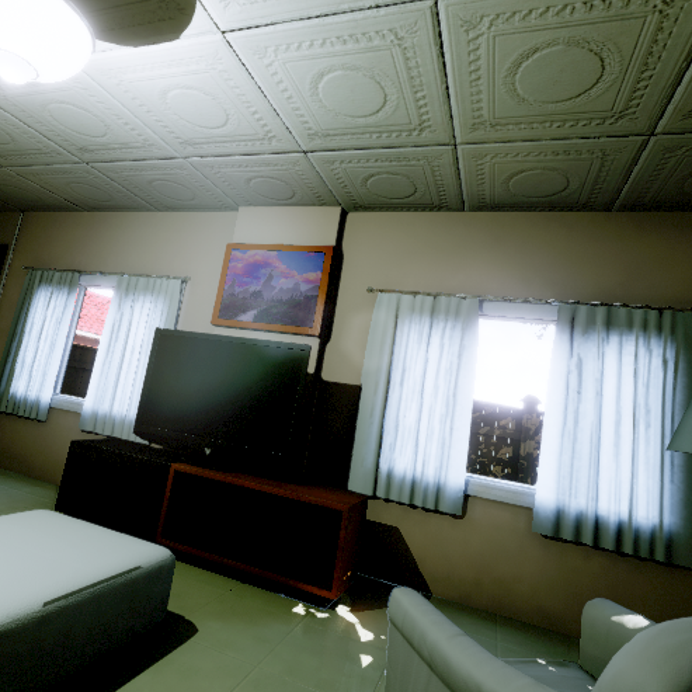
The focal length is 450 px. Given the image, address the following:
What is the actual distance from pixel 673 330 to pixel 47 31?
142 inches

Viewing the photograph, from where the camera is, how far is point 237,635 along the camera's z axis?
224cm

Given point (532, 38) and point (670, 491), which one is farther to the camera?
point (670, 491)

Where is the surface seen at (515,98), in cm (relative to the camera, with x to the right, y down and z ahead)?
(85, -124, 222)

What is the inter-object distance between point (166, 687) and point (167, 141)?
312cm

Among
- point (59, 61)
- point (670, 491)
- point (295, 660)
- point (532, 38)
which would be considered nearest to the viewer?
point (59, 61)

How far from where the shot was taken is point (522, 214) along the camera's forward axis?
3.38m

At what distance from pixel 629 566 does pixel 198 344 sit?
3.18m

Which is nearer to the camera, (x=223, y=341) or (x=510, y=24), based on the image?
(x=510, y=24)

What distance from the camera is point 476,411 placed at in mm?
7856

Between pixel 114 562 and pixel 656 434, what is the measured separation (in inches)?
121

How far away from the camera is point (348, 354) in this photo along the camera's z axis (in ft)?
11.9

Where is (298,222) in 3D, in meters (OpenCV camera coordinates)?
(-0.42, -1.08, 3.84)

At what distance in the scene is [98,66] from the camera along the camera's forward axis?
2411 millimetres

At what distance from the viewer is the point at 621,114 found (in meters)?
2.23

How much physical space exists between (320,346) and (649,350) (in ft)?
7.45

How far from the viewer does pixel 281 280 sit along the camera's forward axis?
373 centimetres

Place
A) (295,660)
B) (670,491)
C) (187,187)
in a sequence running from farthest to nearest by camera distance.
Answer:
(187,187) > (670,491) > (295,660)

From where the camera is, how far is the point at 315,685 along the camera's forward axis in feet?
6.42

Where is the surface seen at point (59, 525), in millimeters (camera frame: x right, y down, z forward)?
(-1405, 874, 2207)

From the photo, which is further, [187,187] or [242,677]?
[187,187]

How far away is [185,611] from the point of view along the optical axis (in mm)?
2384

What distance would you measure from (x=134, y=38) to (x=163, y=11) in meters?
0.29
